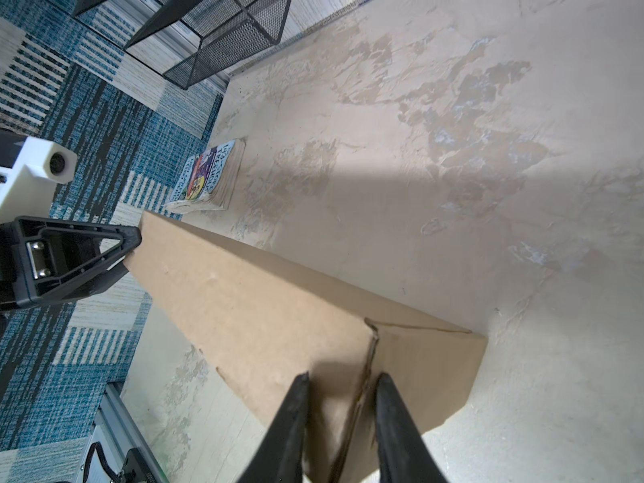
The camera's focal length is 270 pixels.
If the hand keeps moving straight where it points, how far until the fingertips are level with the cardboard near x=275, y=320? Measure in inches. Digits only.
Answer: 1.1
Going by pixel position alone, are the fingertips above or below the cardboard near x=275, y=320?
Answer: below
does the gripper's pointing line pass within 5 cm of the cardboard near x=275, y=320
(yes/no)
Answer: yes
